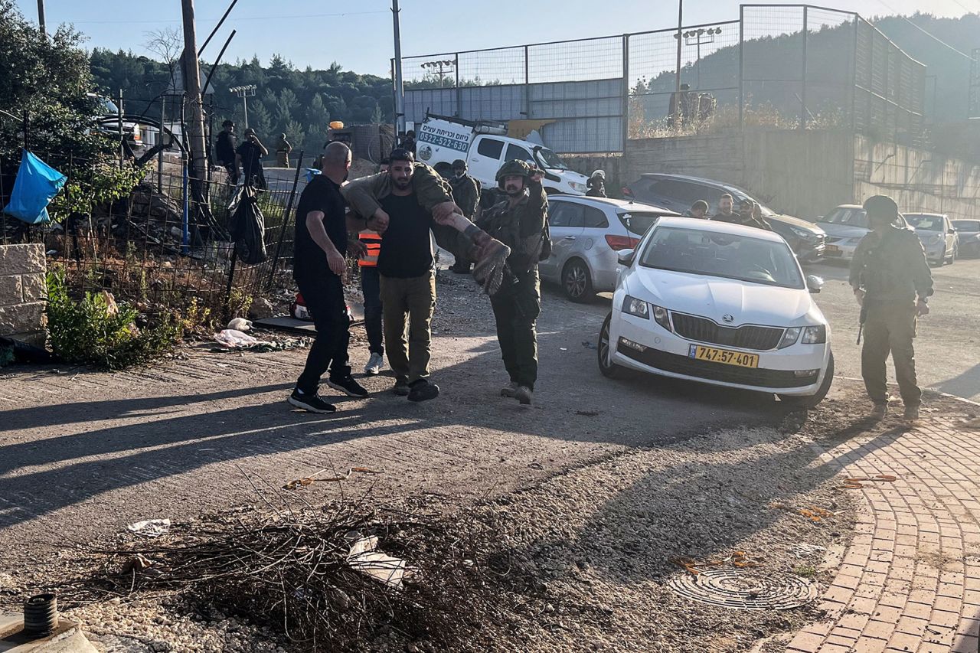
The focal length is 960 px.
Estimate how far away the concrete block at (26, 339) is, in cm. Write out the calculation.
Edge pixels: (0, 337), (46, 333)
Physical size: about 38.7 cm
Size in pixels = sqrt((46 - 0)^2 + (337 - 333)^2) = 46 px
Depth = focal length * physical size / size in pixels = 960 * 38.7 / 46 = 807.7 cm
